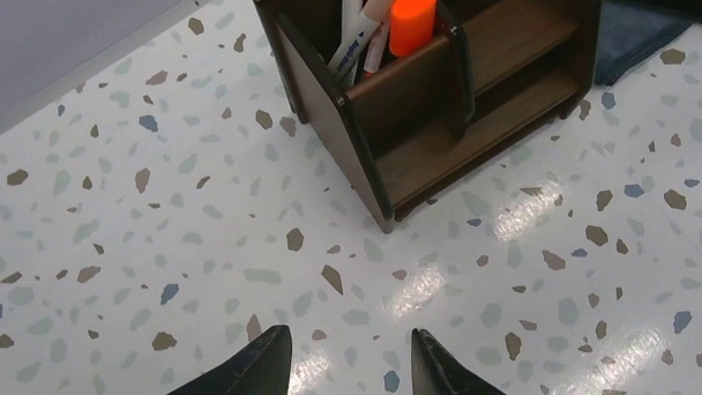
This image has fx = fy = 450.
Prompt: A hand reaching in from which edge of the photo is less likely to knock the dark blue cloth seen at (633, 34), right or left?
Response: Left.

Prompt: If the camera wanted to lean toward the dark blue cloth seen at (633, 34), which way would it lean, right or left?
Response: Right.

